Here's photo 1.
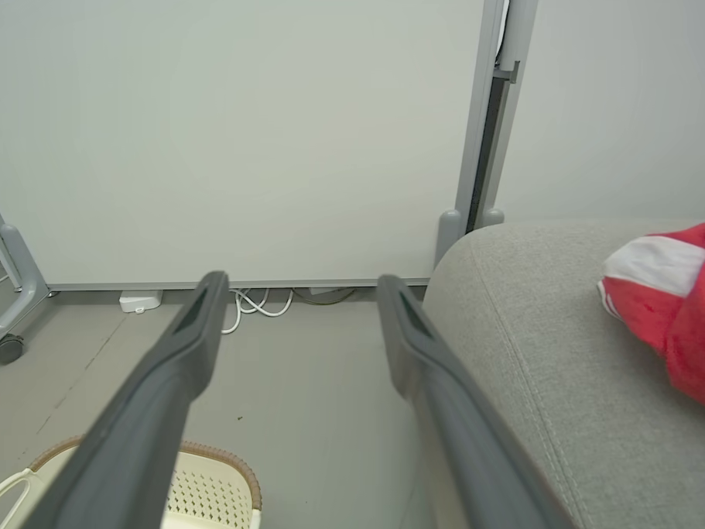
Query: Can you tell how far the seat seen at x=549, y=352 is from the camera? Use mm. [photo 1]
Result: ~303 millimeters
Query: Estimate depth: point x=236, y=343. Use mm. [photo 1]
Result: ~775 millimeters
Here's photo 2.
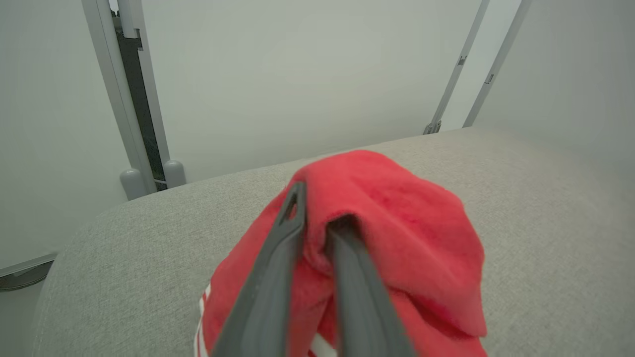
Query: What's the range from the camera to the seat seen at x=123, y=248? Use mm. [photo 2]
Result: ~229 millimeters
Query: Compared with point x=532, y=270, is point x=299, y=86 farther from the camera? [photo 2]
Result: yep
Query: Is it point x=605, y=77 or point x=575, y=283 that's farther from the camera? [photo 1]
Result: point x=605, y=77
